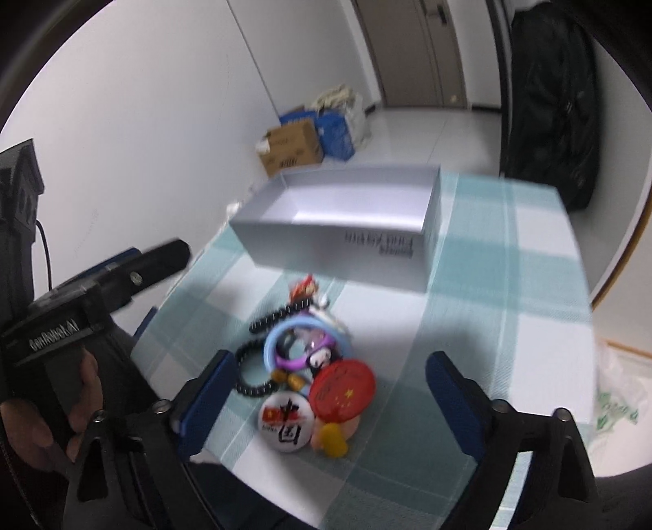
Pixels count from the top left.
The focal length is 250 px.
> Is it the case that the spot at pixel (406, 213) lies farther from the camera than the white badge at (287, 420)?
Yes
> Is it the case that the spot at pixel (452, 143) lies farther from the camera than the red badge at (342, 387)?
Yes
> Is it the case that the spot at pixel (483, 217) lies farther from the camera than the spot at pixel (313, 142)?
No
